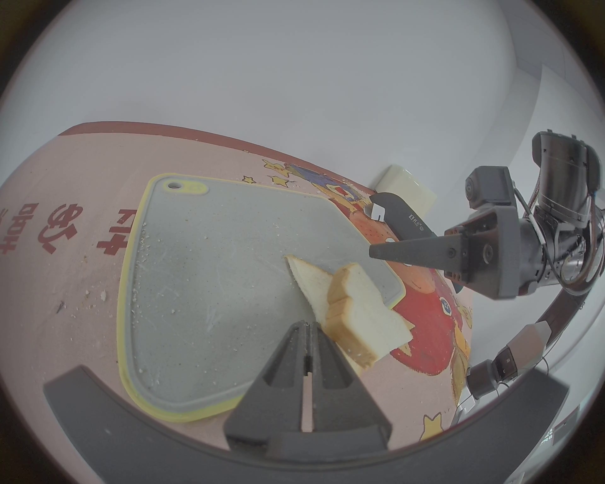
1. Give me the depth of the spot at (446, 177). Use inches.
34.9 inches
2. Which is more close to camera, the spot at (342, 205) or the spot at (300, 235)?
the spot at (300, 235)
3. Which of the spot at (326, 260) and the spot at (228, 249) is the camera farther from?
the spot at (326, 260)
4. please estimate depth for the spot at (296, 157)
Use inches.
18.4 inches
